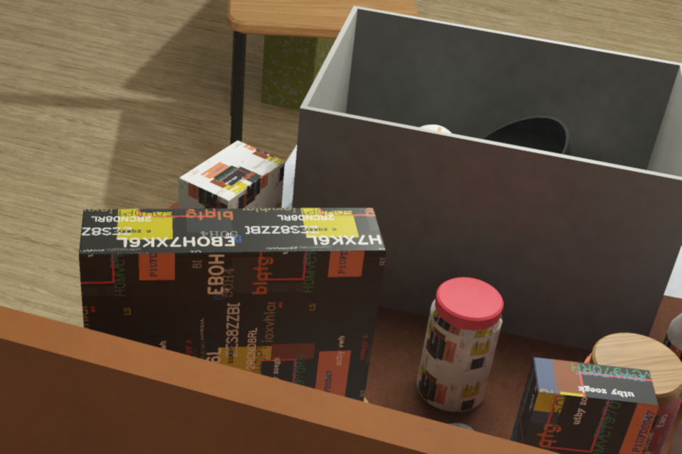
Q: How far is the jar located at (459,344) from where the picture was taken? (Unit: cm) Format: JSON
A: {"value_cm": 90.3}
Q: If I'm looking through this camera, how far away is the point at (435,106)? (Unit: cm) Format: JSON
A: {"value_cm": 121.7}
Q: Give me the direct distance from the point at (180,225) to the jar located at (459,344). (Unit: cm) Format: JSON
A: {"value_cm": 32.8}
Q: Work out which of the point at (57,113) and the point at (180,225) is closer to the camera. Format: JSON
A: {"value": "point at (180,225)"}
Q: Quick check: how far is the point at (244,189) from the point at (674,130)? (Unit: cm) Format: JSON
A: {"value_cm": 46.9}
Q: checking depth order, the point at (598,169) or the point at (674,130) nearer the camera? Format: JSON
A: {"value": "point at (598,169)"}
